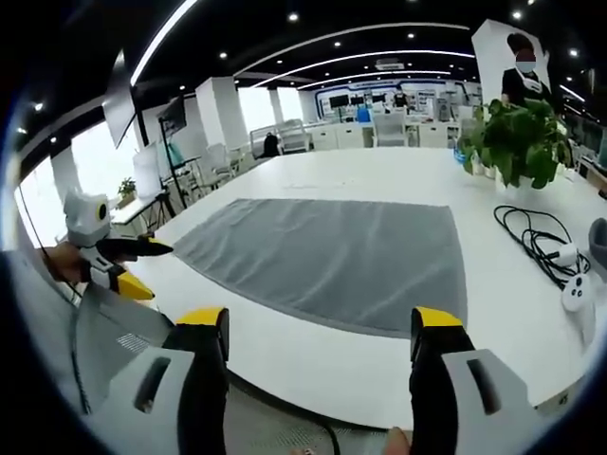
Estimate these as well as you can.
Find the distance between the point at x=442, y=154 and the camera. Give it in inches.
31.3 in
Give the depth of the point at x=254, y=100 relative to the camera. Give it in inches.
203.1 in
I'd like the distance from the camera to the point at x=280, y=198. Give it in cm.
64.7 cm
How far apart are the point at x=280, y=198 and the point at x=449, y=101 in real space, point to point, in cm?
349.7 cm
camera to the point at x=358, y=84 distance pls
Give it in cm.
550.1 cm
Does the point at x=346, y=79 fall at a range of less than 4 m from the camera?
No
